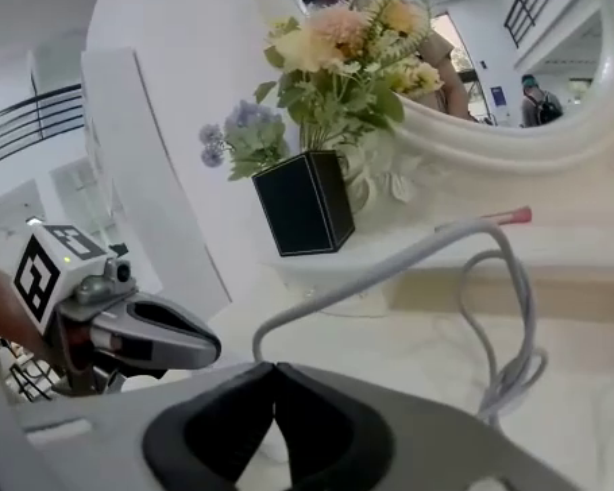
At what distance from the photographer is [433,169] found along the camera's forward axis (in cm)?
24.5

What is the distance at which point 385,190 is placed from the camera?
0.294m

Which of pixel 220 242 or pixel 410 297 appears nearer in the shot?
pixel 410 297

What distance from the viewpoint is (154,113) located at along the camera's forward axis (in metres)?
0.665

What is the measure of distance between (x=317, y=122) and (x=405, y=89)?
0.135 meters

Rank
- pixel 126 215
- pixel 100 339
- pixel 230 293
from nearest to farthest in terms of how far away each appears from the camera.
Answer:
pixel 100 339 < pixel 126 215 < pixel 230 293

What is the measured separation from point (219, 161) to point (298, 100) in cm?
22.8

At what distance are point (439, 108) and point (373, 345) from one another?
298 mm

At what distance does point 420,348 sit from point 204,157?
0.455 metres

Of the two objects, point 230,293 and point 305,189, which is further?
point 230,293

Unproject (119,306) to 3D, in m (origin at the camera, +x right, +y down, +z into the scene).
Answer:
(-0.162, 0.052, 0.128)

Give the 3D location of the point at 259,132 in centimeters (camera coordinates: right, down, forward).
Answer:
(-7.0, -18.2, 30.1)

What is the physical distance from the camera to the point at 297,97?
0.206 metres

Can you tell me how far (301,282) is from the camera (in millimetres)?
291

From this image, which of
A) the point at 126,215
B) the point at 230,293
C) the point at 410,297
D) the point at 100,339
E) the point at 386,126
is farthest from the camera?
the point at 230,293

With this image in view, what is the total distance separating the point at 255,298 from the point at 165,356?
0.915 feet

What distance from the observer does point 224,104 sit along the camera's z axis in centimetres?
41.3

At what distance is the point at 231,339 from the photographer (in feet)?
0.940

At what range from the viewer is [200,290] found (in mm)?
833

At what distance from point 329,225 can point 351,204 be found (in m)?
0.095

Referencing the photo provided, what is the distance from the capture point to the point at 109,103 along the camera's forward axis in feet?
1.710

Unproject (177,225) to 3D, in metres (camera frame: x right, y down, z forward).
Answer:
(-0.547, -0.092, 0.763)

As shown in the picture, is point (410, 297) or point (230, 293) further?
point (230, 293)
